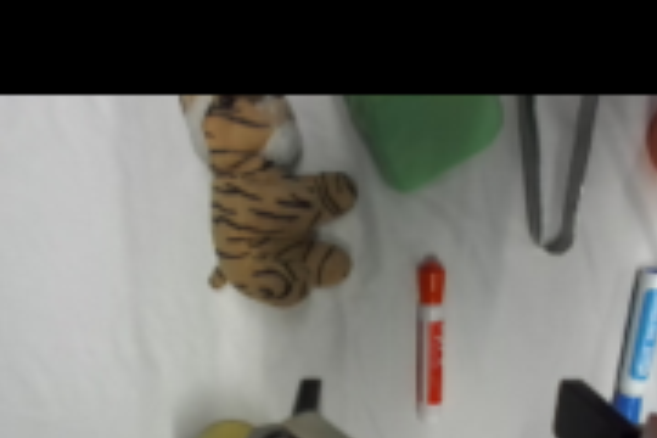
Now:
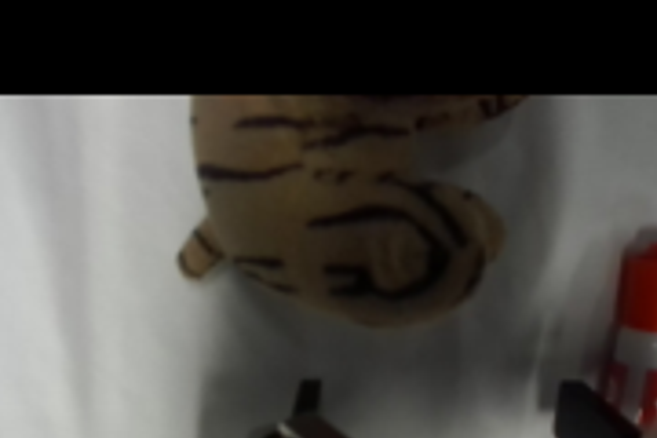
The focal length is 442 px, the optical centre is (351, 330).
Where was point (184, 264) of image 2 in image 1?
[213, 283]
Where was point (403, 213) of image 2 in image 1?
[278, 272]
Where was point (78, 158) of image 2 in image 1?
[163, 238]
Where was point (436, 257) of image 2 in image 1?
[288, 285]
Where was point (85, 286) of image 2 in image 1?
[168, 294]
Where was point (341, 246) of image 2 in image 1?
[262, 281]
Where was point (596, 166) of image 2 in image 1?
[396, 228]
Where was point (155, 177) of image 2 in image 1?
[197, 244]
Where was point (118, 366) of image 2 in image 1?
[184, 331]
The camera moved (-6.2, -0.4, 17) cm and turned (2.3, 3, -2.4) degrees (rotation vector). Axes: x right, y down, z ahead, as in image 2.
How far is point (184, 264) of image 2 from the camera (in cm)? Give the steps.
Same point in image 1: (213, 283)
Lens distortion: small
With the camera's turn undone = (213, 283) rotated by (-2.3, -3, 2.4) degrees = (189, 294)
Shift in y = 294 - 264 = 30 px
Pixels from centre = 294 - 330 = -36 px
Depth = (focal length * move down - pixels from centre * move ahead) / shift = (442 * (-0.4) - (-36) * 17) / 30 = (-176.8 - (-612)) / 30 = 435.2 / 30 = 14.5 cm
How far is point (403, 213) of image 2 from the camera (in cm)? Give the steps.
Same point in image 1: (278, 272)
Lens distortion: small
With the camera's turn undone = (278, 272) rotated by (-2.3, -3, 2.4) degrees = (257, 286)
Shift in x = 257 - 403 = -146 px
Pixels from centre = 257 - 351 = -94 px
Depth = (focal length * move right - pixels from centre * move ahead) / shift = (442 * (-6.2) - (-94) * 17) / (-146) = (-2740.4 - (-1598)) / (-146) = -1142.4 / (-146) = 7.8 cm
